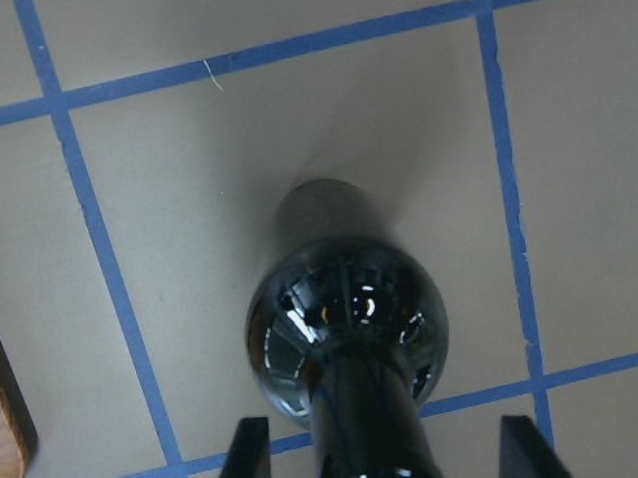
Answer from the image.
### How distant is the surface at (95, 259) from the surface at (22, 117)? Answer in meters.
I'd say 0.089 m.

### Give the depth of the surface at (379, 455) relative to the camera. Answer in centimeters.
13.0 cm, roughly.

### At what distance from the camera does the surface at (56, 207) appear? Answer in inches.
About 13.8 in from the camera.

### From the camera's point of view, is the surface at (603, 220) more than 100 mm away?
Yes.

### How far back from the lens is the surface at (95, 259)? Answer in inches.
14.1 in.

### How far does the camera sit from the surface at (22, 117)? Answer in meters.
I'd say 0.336 m.

